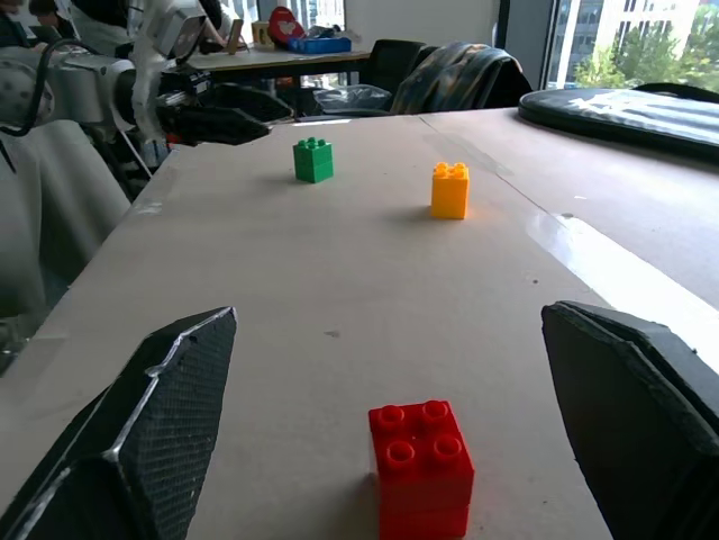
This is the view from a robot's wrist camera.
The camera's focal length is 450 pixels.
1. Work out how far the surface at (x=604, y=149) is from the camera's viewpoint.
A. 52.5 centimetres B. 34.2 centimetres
A
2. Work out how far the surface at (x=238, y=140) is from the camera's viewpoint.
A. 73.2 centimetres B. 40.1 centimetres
B
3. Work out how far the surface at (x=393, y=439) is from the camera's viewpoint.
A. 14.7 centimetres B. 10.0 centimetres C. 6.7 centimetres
A
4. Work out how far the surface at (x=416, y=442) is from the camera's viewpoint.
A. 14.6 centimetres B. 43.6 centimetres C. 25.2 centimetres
A
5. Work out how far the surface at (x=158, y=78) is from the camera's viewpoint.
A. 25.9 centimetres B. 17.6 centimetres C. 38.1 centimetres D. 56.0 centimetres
C
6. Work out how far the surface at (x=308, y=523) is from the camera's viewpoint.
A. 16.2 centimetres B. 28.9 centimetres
A
